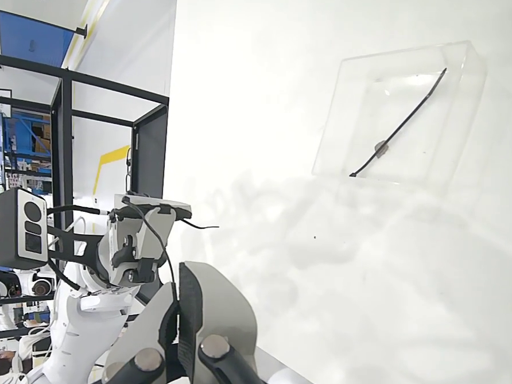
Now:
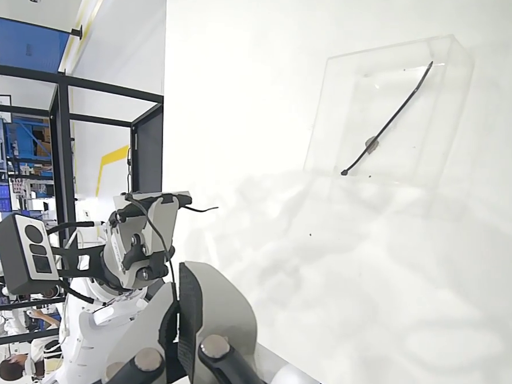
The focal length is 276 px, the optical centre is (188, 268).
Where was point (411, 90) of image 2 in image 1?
[423, 96]
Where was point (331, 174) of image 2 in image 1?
[339, 177]
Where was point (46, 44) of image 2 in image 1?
[49, 41]
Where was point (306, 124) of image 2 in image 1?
[314, 126]
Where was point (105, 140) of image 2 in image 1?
[105, 139]
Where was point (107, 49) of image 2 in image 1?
[111, 49]
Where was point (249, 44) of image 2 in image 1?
[260, 46]
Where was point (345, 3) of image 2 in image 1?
[359, 9]
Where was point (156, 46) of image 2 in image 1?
[161, 48]
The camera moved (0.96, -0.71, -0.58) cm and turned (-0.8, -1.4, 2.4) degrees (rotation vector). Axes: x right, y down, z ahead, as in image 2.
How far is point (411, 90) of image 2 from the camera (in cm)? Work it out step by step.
Same point in image 1: (423, 96)
Lens distortion: too large to triangulate
Depth by eye ~ 19.8 cm
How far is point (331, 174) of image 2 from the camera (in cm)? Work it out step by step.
Same point in image 1: (339, 177)
Lens distortion: too large to triangulate
Depth by eye ~ 26.9 cm
